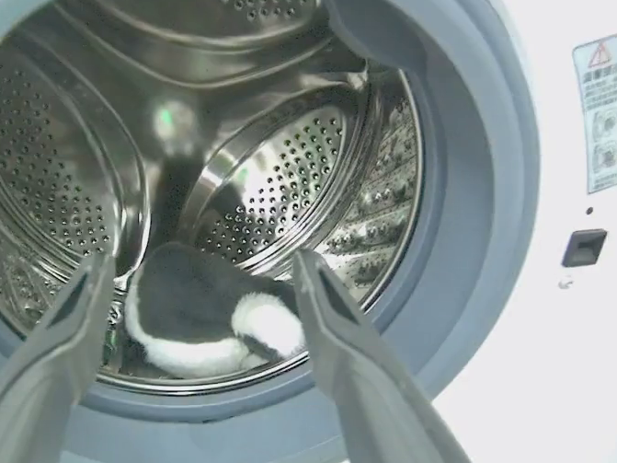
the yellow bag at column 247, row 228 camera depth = Can't see any yellow bag.
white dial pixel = No white dial in this image.
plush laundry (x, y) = column 199, row 316
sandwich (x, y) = Not in the image.
